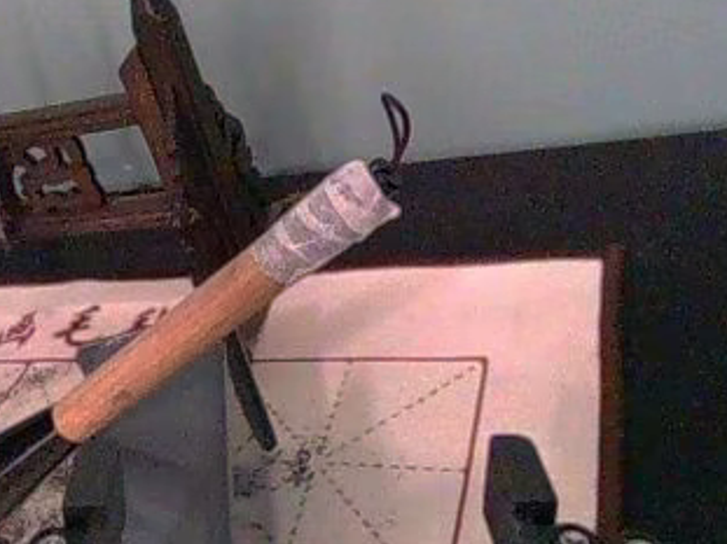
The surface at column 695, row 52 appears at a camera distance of 40.3 cm.
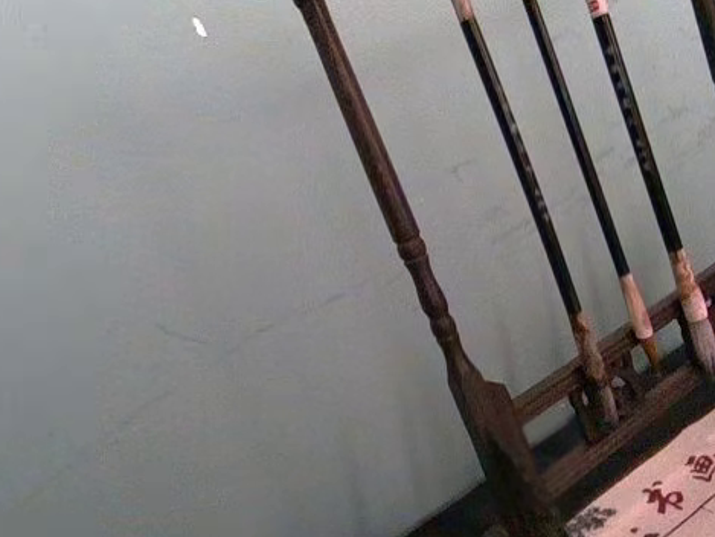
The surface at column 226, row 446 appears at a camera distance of 35.4 cm.
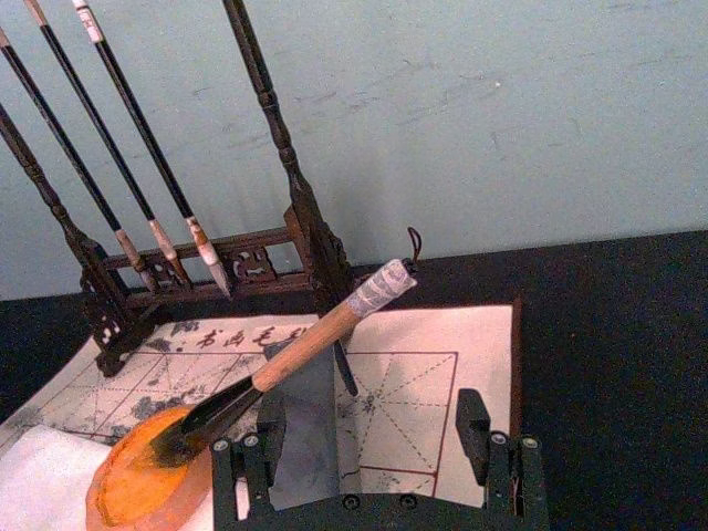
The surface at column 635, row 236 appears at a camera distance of 38.6 cm.
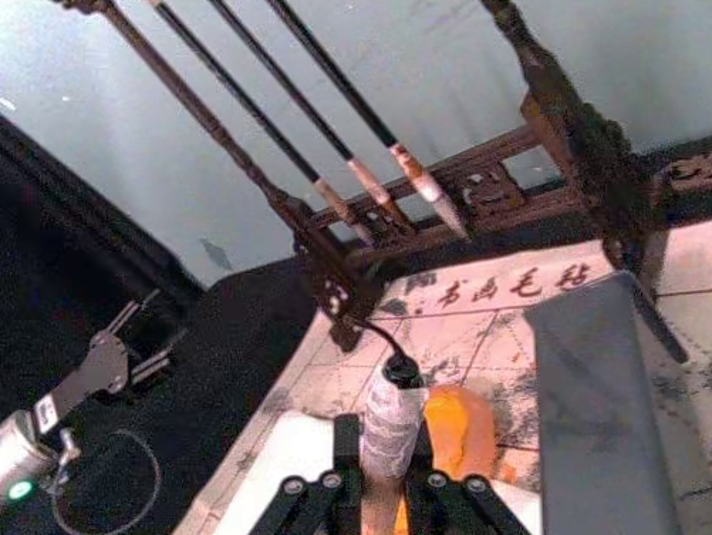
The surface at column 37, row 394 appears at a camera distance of 92.1 cm.
